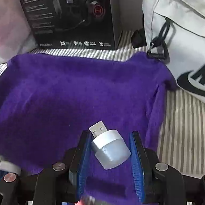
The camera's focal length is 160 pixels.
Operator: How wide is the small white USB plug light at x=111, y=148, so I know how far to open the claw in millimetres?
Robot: 22
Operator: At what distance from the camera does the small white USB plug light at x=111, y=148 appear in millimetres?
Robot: 104
